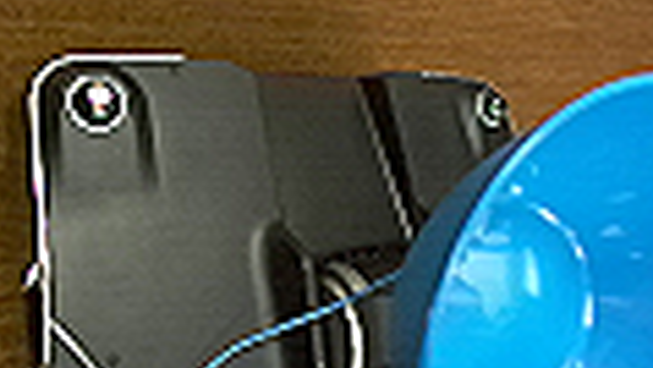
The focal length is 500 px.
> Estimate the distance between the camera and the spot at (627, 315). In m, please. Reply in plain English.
Roughly 0.21 m.
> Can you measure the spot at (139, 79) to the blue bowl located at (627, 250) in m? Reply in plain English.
Roughly 0.44 m.
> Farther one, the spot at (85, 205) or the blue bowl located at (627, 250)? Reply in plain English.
The spot at (85, 205) is deeper.
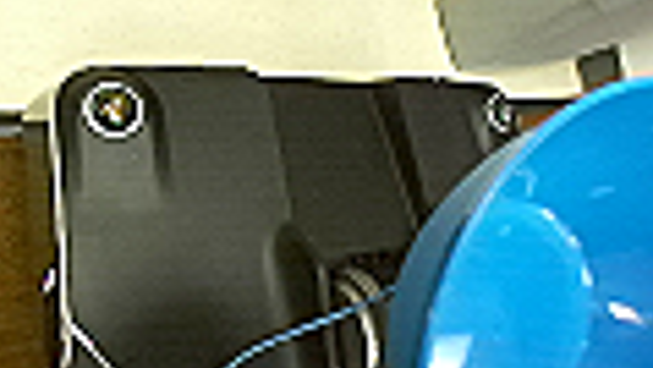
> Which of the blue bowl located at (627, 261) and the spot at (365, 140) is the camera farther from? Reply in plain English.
The spot at (365, 140) is further away.
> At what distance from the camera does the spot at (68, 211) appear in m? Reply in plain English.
Somewhere near 0.44 m.
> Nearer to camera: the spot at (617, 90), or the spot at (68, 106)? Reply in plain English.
It looks like the spot at (617, 90) is nearer.
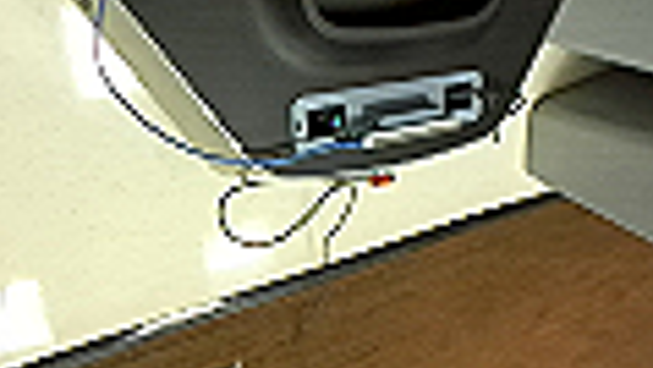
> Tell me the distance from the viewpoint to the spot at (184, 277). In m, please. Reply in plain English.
The depth is 0.86 m.
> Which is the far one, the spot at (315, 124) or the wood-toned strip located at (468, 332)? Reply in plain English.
My answer is the wood-toned strip located at (468, 332).
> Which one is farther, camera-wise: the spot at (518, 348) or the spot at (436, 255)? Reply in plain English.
I'd go with the spot at (518, 348).
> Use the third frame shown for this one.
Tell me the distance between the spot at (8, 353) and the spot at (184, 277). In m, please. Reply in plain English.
Around 0.28 m, point to point.
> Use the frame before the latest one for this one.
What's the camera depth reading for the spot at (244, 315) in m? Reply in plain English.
I'd say 0.47 m.
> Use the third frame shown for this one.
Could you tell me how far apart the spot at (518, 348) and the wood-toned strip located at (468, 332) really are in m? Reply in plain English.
The distance is about 0.27 m.
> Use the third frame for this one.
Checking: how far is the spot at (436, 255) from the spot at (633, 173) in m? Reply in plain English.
Roughly 0.42 m in a straight line.
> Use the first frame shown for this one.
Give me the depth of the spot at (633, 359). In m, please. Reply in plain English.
I'd estimate 0.20 m.
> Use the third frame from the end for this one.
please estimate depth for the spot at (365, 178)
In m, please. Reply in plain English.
Around 0.64 m.
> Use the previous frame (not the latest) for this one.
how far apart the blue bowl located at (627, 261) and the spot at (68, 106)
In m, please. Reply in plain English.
It comes to 0.45 m.
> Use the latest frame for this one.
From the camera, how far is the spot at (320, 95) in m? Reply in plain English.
The spot at (320, 95) sits about 0.45 m away.
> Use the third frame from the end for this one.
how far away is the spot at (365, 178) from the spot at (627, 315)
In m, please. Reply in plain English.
I'd say 0.44 m.
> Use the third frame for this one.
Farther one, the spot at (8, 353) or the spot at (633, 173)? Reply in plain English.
The spot at (633, 173) is farther.
